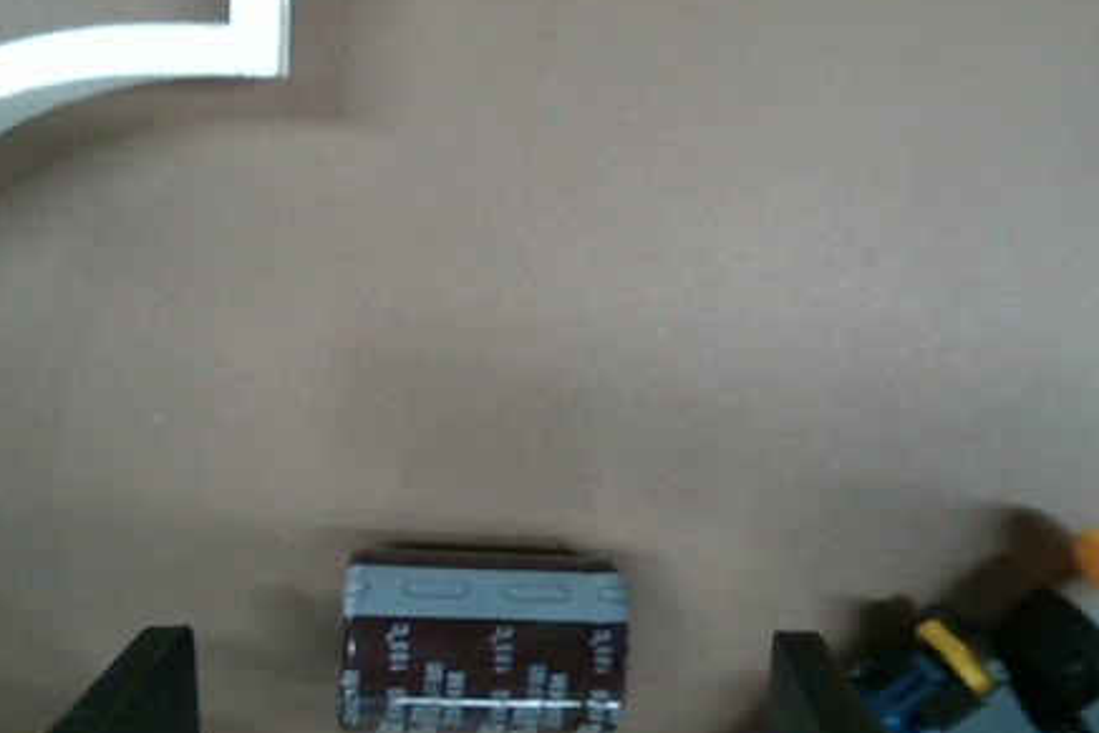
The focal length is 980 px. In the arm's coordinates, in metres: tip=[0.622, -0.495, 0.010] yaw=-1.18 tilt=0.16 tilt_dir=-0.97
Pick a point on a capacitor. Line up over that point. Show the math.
Capacitor: at (482, 646)
Spot straight below the gripper: (483, 687)
Offset right in the image ~ -0.001 m
Offset up in the image ~ 0.012 m
Image right, in the arm's axes = (cos(yaw), sin(yaw)) = (cos(-1.18), sin(-1.18)) = (0.381, -0.925)
Image up, in the arm's axes = (-sin(yaw), cos(yaw)) = (0.925, 0.381)
Move = offset right * image right + offset up * image up = -0.001 * (0.381, -0.925) + 0.012 * (0.925, 0.381) = (0.011, 0.005) m
Goal = tip + move = (0.622, -0.495) + (0.011, 0.005) = (0.633, -0.490) m
Distance to move = sqrt(0.011**2 + 0.005**2) = 0.012 m
Lined up before the move (within 0.02 m)? 0.012 < 0.02, so yes
